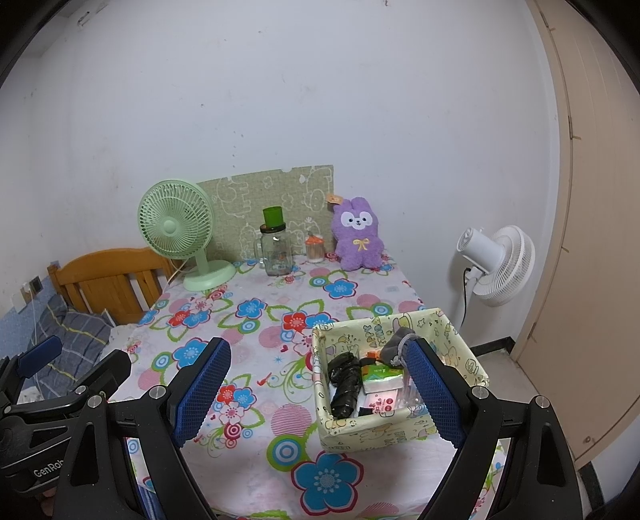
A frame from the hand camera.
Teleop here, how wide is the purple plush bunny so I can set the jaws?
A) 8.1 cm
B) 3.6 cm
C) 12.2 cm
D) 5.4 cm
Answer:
C
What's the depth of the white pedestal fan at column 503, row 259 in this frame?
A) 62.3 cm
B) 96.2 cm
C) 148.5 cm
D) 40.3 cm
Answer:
A
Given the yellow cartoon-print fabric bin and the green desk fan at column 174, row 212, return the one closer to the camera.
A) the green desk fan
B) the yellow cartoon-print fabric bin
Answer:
B
